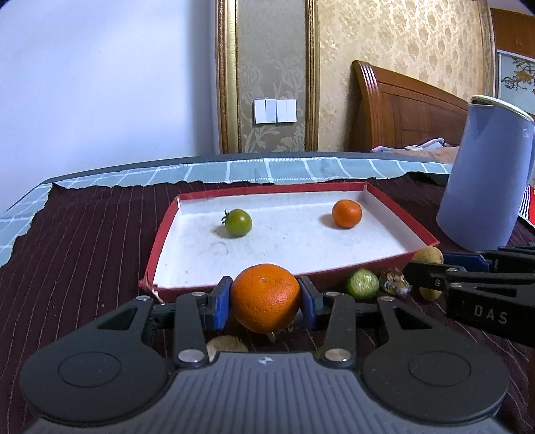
**Question:** If something were placed exactly halfway between the green fruit located at (362,284) and the green tomato located at (238,223), would it appear to the left of the green fruit located at (362,284)?
[a] no [b] yes
**Answer:** [b] yes

**Question:** In the camera's view, should the gripper head right or left to get from the small orange located at (346,214) to the pale fruit located at (227,344)?
[a] left [b] right
**Answer:** [a] left

**Question:** Seen from the reverse side of a transparent slide of this photo, which side of the green fruit located at (362,284) is the green tomato located at (238,223) on: left or right?
[a] right [b] left
**Answer:** [a] right

**Question:** If the camera focused exactly on the pale fruit located at (227,344), would the green tomato located at (238,223) be blurred because it lies in front of the focus or behind the focus?
[a] in front of the focus [b] behind the focus
**Answer:** [b] behind the focus

